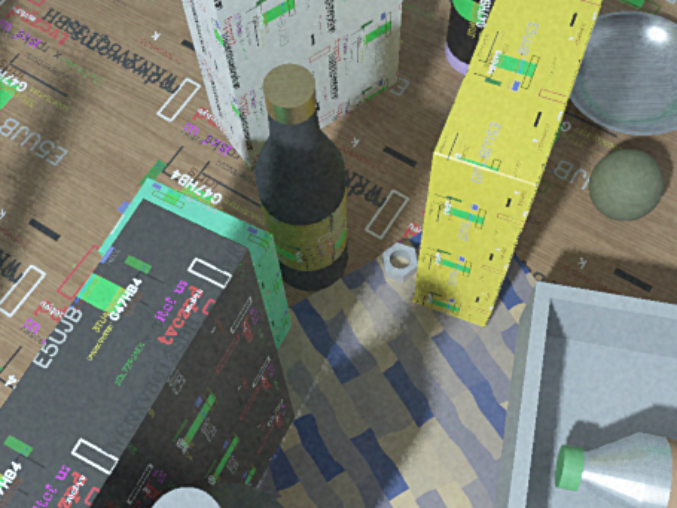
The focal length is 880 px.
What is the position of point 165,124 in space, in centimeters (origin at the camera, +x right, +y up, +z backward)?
(-15.0, 11.2, -77.2)

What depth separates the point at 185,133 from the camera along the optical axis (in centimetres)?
76.8

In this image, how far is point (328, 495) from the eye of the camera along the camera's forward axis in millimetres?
633

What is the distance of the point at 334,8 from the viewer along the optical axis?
0.64m

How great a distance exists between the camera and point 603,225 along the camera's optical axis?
2.363 ft

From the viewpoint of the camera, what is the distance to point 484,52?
1.710 feet

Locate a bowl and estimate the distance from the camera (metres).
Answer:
[642, 75], 0.776 metres

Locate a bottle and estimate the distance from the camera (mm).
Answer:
[301, 183], 561 mm

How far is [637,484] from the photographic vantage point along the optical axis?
0.57 meters

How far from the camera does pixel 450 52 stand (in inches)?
30.72

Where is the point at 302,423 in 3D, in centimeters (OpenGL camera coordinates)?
(-2.7, -12.7, -65.6)

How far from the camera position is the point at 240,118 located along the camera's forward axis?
679 mm
